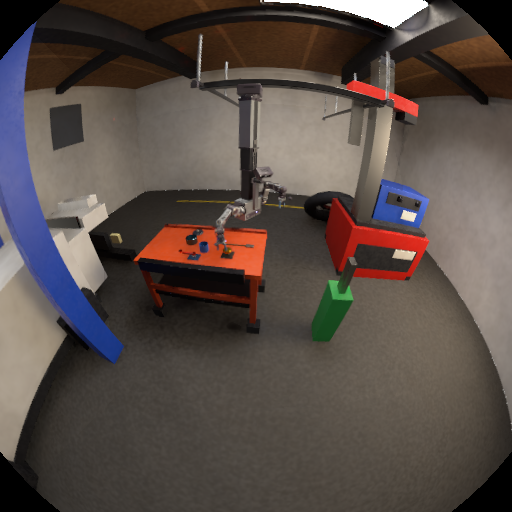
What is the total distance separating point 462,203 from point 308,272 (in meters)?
3.82

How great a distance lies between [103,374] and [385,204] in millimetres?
4193

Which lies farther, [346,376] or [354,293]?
[354,293]

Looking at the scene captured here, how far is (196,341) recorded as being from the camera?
1901mm

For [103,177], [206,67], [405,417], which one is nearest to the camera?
[405,417]

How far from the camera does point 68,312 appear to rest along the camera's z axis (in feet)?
3.28

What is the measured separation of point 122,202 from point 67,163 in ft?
8.40

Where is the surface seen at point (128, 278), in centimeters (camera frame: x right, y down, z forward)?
(-202.4, 35.7, 261.0)

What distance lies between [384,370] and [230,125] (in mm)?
6519

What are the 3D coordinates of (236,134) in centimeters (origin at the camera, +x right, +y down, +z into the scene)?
(-58.6, -365.1, 502.9)

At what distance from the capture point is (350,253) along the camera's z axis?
257.7 cm

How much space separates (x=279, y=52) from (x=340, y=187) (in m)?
4.39

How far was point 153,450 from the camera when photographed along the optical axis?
2.898 feet

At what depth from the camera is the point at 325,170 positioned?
5353mm

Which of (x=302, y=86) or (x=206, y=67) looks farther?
(x=206, y=67)

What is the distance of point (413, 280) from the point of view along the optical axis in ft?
8.94

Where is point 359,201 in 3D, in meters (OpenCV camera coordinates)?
(1.395, -0.735, 2.291)

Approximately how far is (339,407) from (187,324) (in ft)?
6.10

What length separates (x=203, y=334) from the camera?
1.98 metres

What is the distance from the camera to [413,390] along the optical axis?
4.136 feet

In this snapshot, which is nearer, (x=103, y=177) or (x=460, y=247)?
(x=460, y=247)

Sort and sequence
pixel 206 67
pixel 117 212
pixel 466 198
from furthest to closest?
1. pixel 117 212
2. pixel 206 67
3. pixel 466 198

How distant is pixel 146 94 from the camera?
4178mm
